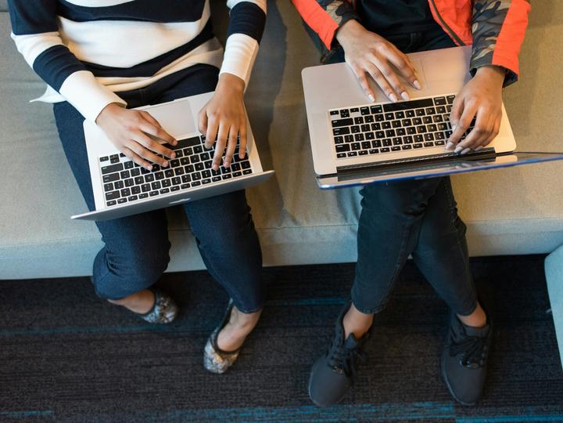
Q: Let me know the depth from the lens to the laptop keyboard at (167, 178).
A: About 1.35 metres.
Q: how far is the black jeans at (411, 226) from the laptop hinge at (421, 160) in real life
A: About 0.15 metres.
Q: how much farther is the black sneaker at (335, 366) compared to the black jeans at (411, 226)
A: About 0.23 metres.
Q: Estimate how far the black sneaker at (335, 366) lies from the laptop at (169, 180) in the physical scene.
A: About 0.60 metres.
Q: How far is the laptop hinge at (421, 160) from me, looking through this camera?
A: About 1.33 metres.
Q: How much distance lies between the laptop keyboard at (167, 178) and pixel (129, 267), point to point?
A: About 0.23 metres.
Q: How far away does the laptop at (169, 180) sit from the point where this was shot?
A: About 1.35 metres.
